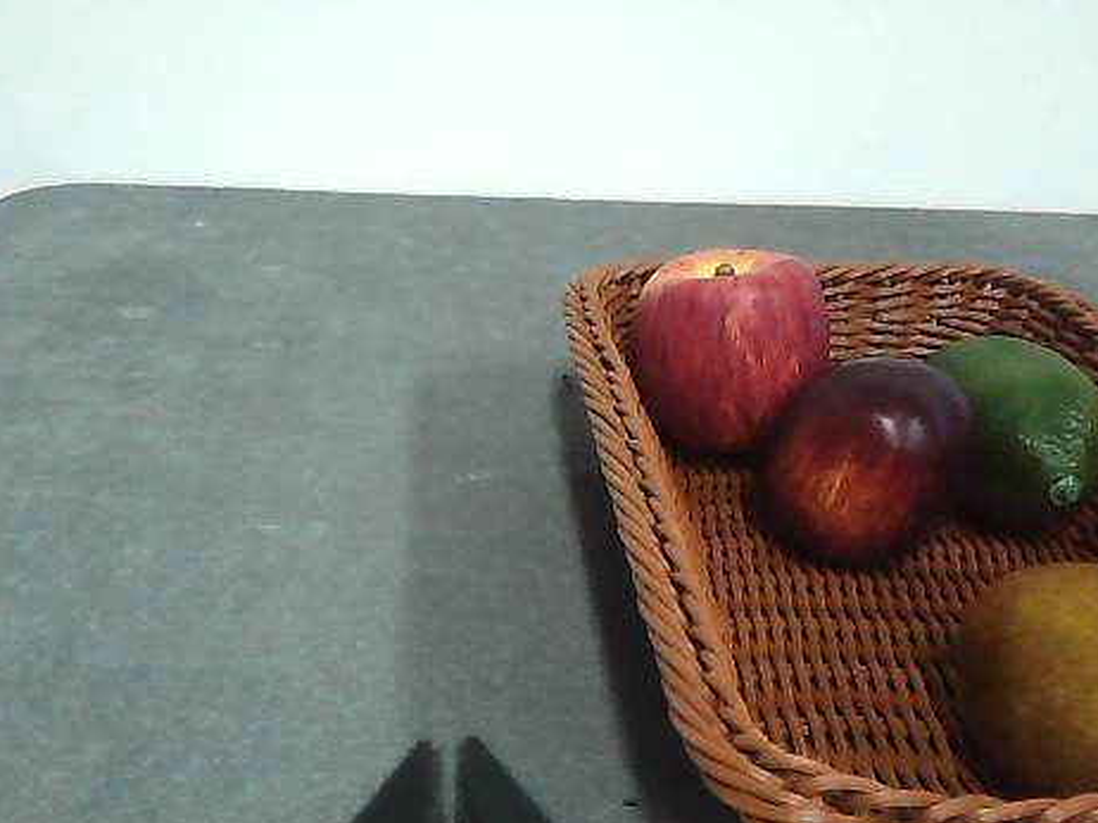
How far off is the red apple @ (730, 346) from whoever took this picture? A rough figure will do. 14 inches
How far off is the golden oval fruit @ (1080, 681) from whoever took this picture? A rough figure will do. 9 inches
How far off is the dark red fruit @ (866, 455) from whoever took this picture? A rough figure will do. 12 inches
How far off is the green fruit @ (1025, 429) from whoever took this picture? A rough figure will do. 13 inches
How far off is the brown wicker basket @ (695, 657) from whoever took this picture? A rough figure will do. 9 inches
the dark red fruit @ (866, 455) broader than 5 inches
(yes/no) no
